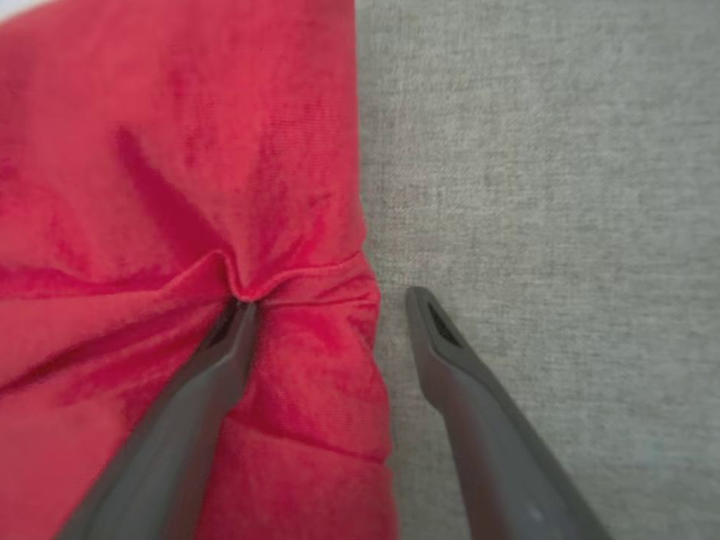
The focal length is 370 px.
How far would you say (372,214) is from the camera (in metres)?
0.10

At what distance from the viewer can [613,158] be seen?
0.325 feet

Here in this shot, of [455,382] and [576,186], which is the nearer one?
[455,382]

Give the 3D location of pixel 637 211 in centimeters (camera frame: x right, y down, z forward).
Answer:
(6.8, -1.4, 9.7)

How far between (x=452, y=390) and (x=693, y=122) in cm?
9.2

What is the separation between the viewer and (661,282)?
94 mm

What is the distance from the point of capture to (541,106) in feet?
0.34

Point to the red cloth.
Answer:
[63, 224]

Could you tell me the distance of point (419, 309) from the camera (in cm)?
9.4

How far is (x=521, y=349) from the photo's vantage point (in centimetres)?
9.6

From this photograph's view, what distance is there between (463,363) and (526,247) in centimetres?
3.7

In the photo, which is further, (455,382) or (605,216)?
(605,216)

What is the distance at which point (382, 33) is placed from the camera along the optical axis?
112mm

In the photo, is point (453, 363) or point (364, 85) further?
point (364, 85)

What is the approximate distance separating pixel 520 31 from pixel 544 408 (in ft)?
0.33

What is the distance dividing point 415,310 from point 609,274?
0.05 metres

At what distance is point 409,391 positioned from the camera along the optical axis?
9.8 centimetres

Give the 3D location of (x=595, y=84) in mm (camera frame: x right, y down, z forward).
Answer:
(62, -49, 102)
